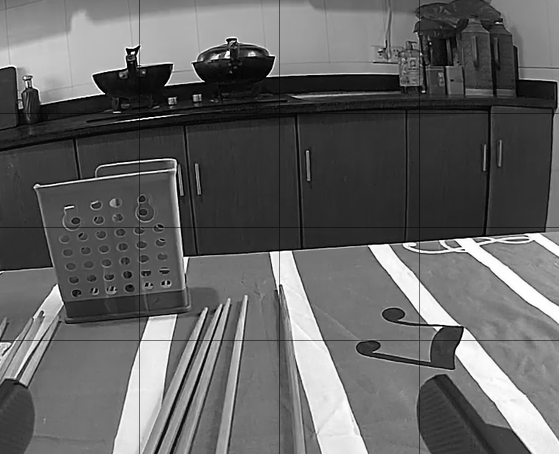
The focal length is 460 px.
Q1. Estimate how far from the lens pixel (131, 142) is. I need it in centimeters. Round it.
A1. ~146 centimetres

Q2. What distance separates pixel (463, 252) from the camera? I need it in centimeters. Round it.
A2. ~58 centimetres

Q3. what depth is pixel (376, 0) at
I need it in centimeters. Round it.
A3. ~201 centimetres

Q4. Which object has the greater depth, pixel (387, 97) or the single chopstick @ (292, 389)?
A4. pixel (387, 97)

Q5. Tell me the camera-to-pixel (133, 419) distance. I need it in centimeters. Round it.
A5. ~29 centimetres

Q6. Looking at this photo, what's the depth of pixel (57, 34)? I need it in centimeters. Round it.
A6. ~179 centimetres

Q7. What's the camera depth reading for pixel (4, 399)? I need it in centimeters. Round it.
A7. ~9 centimetres

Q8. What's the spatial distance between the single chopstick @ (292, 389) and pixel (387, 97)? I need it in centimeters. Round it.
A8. ~154 centimetres

